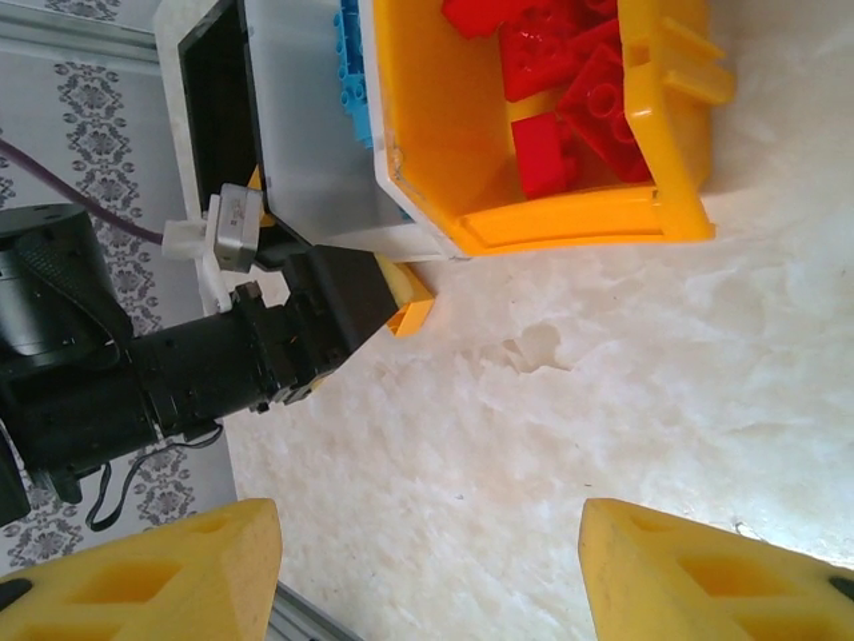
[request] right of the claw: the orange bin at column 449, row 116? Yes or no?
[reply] yes
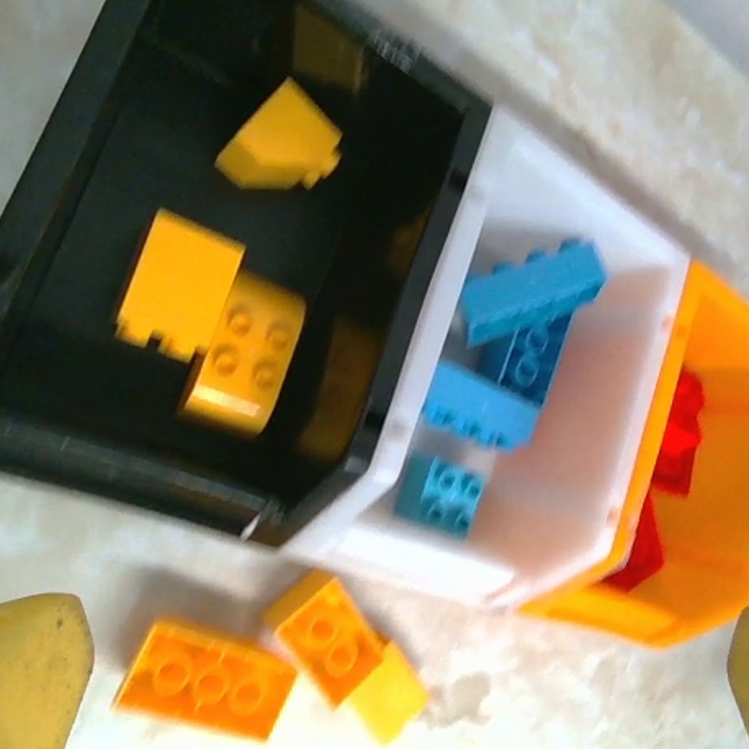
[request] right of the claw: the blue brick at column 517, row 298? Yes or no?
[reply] yes
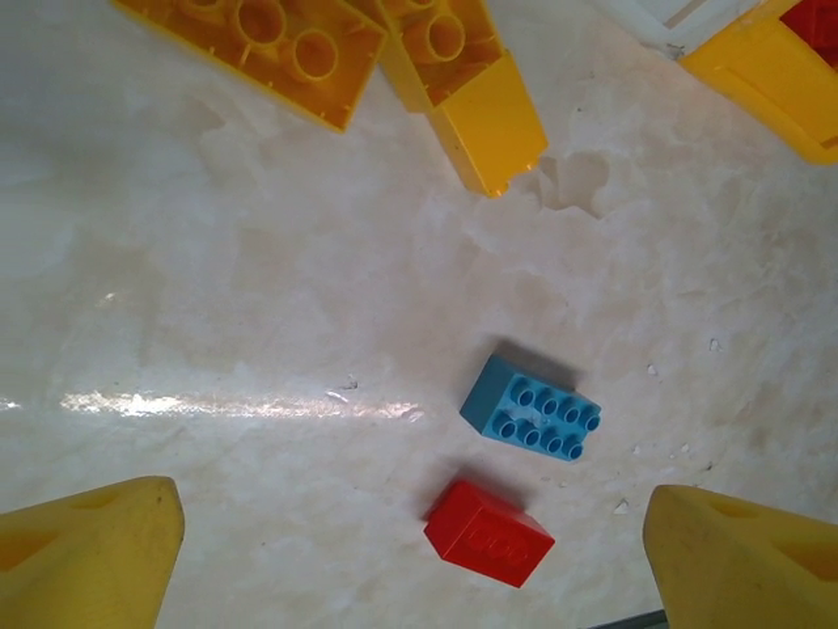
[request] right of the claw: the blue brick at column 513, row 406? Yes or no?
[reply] yes
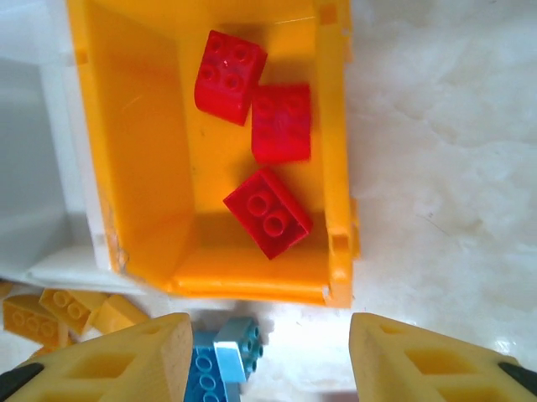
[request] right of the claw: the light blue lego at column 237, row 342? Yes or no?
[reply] no
